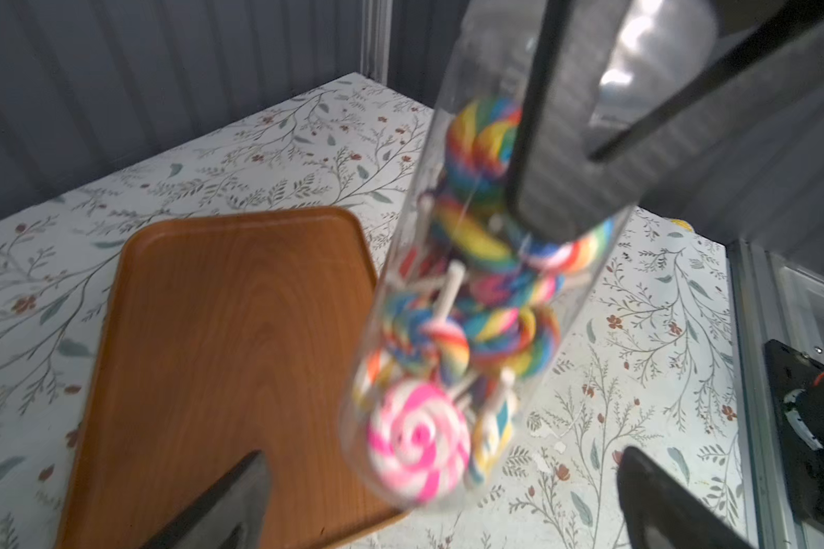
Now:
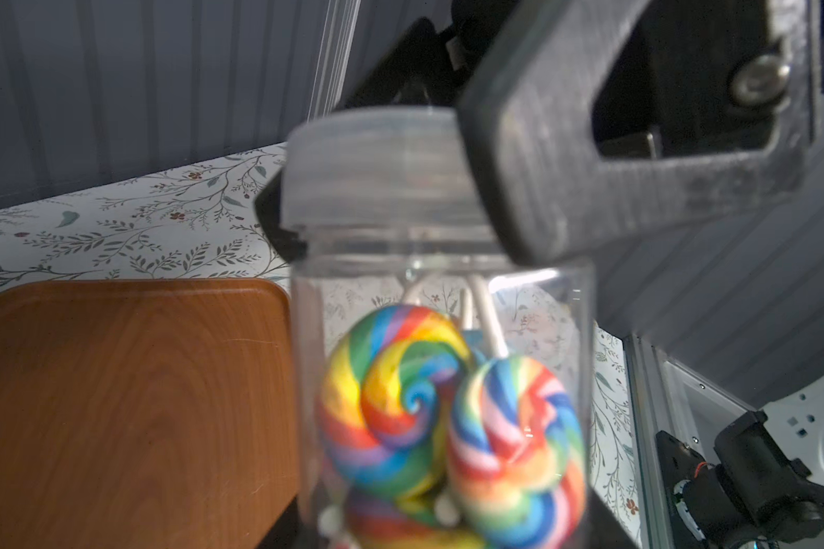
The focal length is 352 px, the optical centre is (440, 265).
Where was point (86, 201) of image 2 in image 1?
[186, 153]
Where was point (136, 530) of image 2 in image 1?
[259, 406]
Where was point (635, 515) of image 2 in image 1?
[733, 421]
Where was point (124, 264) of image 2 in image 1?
[222, 203]
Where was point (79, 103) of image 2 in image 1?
[163, 61]
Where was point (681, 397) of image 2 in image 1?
[801, 305]
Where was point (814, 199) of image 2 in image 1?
out of view
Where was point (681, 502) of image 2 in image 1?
[792, 411]
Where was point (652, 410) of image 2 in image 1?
[762, 320]
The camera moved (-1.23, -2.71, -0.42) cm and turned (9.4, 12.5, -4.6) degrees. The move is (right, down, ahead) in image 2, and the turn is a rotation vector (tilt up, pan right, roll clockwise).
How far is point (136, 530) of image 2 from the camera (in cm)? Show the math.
Match in image 1: (259, 406)
Lens distortion: small, but non-square pixels can throw off triangulation
Depth by eye ≈ 21.8 cm
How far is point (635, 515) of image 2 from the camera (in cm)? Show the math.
Match in image 1: (733, 421)
Lens distortion: small, but non-square pixels can throw off triangulation
Depth by eye ≈ 37.7 cm
